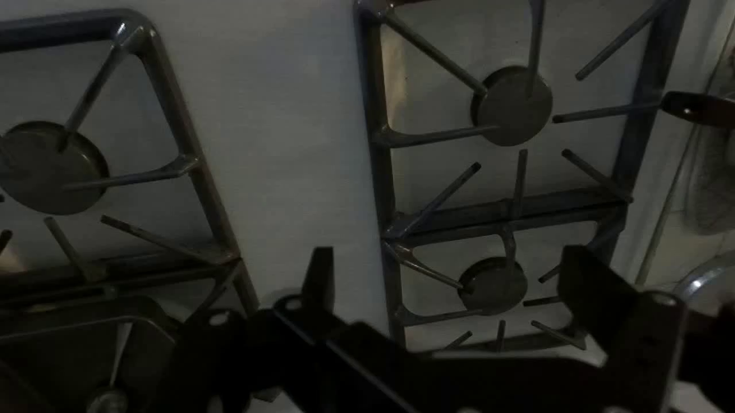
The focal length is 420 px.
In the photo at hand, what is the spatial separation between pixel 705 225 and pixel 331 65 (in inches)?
17.41

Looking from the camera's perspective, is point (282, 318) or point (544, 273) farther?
point (544, 273)

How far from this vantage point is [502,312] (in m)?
0.518

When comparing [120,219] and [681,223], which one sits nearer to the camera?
[120,219]

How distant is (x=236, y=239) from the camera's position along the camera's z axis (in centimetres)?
42.9

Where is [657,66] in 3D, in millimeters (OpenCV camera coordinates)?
(241, -120, 353)

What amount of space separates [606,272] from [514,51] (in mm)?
263

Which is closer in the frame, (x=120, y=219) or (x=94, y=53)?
(x=94, y=53)

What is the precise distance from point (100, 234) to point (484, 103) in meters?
0.372

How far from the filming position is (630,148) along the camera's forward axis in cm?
40.2

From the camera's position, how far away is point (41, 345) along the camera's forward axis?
0.433 m

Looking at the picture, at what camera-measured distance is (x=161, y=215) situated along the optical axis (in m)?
0.403

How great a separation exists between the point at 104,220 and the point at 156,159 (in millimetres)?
70

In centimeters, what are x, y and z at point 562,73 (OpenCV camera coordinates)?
(16.4, -11.5, 35.8)

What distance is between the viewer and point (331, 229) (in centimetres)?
43.4

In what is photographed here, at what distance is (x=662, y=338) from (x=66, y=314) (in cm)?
43.8

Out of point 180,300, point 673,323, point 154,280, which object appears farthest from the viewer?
point 180,300

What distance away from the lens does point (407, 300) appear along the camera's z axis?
1.646 feet

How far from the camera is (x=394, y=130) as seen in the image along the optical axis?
37.1cm

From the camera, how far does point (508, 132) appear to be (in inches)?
14.84

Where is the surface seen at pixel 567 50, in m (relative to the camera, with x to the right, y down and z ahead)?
(0.163, -0.131, 0.348)

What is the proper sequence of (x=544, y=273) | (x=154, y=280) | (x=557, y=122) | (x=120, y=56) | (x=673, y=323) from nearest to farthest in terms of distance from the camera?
(x=673, y=323) → (x=120, y=56) → (x=557, y=122) → (x=154, y=280) → (x=544, y=273)

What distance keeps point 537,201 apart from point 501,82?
142mm
